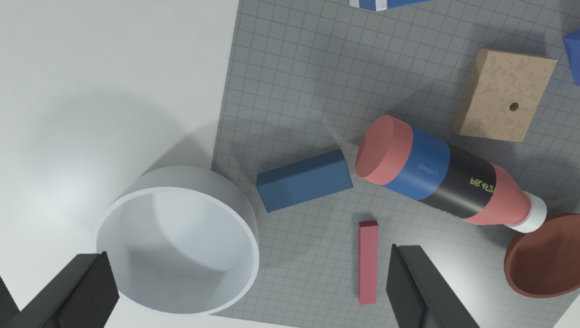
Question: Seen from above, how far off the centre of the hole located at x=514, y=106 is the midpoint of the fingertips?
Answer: about 0.175 m

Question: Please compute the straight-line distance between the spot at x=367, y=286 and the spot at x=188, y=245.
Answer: about 0.164 m

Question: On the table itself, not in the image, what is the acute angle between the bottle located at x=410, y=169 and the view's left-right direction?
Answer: about 25°

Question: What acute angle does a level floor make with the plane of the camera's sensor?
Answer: about 26°

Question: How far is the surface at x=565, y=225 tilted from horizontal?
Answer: about 44°

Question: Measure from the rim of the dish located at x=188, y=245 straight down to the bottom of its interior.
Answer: about 0.035 m

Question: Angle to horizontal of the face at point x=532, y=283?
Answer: about 55°

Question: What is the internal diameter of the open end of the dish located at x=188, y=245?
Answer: about 0.114 m

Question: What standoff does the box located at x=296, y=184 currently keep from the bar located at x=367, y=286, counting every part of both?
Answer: about 0.046 m

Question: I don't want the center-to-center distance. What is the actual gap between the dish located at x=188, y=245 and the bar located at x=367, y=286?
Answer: about 0.085 m

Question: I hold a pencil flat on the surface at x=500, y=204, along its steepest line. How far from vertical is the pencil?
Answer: about 79°

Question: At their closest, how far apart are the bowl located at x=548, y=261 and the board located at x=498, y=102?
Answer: about 0.066 m

